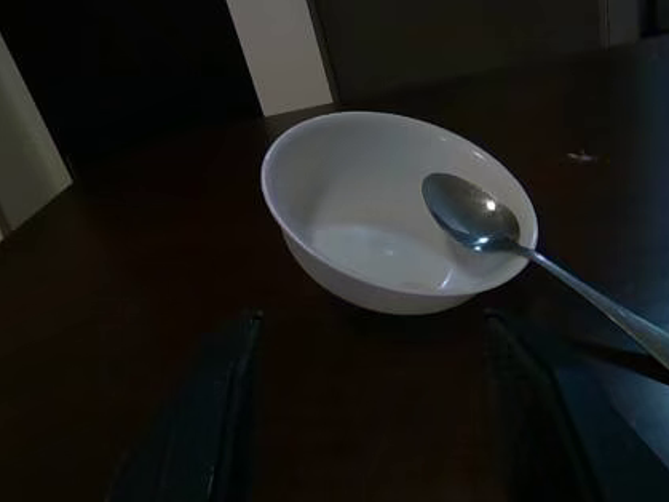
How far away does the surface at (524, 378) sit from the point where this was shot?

90 millimetres.

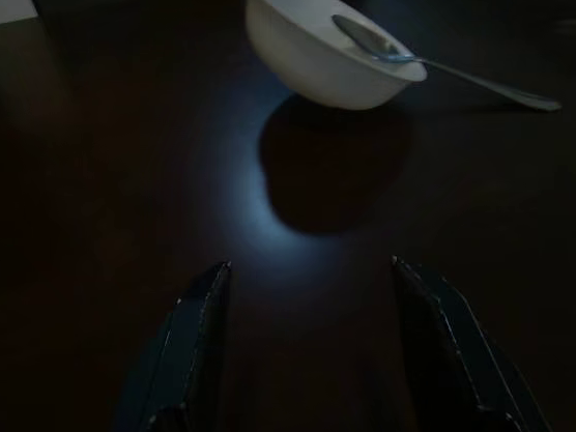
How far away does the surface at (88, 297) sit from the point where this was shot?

205 millimetres.

